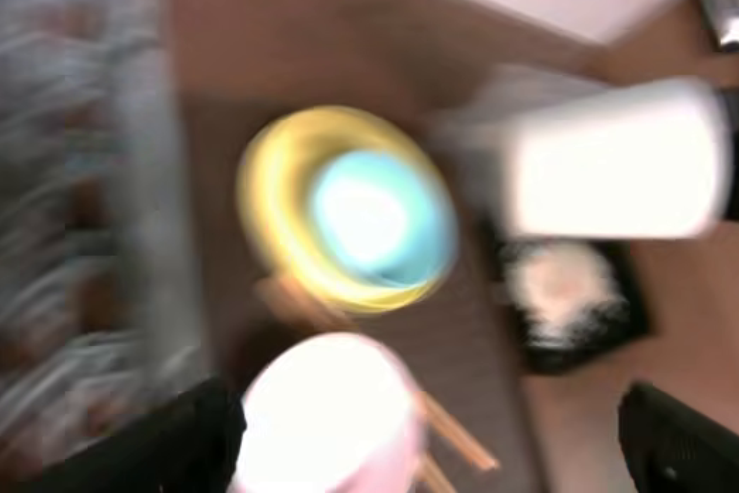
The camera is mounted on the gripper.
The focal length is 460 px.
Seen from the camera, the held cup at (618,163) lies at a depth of 19.1 centimeters.
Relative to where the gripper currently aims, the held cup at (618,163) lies 7.9 centimeters to the right and 1.6 centimeters up.
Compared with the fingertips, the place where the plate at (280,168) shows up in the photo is higher.
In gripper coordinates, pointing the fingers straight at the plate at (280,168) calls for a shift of 12.0 centimeters to the left and 3.9 centimeters down.
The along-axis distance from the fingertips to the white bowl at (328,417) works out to 15.7 centimeters.
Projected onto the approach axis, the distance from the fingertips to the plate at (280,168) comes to 28.3 centimeters.
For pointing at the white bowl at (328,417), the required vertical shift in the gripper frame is down.
